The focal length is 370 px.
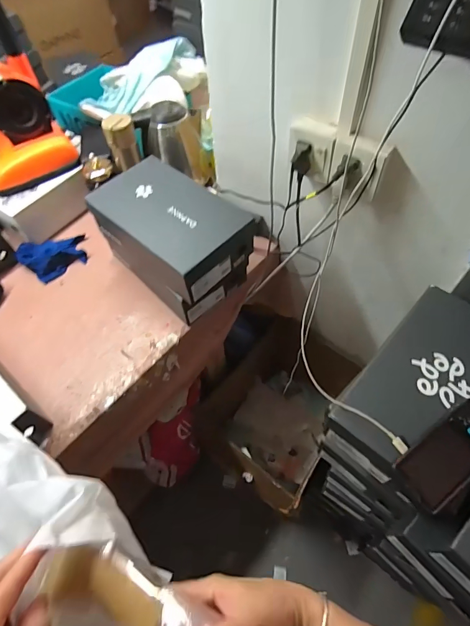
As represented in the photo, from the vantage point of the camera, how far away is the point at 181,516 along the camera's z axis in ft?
3.81

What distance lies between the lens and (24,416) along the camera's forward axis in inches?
24.02

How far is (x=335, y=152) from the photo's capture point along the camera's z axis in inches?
24.05

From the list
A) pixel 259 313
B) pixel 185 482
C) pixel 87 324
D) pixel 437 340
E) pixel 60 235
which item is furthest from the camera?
pixel 185 482

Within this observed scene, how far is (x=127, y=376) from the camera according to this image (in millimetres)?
726

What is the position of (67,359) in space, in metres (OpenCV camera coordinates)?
(-0.344, 0.096, 0.758)

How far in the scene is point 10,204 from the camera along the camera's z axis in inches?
33.44

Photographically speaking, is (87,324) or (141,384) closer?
(141,384)

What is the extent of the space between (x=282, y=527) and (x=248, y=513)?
0.11m

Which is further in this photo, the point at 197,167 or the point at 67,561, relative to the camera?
the point at 197,167

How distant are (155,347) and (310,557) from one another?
2.859 feet

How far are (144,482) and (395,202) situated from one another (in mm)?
1046

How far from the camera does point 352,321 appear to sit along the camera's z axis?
101.9cm

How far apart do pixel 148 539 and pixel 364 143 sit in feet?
3.83

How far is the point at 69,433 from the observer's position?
67.0 cm

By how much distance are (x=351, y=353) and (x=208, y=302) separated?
468 millimetres

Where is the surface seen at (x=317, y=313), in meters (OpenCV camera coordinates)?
(0.246, 0.001, 1.094)

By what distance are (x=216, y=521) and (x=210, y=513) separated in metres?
0.03

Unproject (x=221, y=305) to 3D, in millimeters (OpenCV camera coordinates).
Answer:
(-31, -16, 819)

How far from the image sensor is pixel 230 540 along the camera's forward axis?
1160 millimetres

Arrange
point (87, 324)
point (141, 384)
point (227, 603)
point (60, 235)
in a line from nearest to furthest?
point (227, 603) < point (141, 384) < point (87, 324) < point (60, 235)

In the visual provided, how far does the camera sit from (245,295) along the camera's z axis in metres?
0.86

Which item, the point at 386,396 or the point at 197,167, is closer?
the point at 386,396
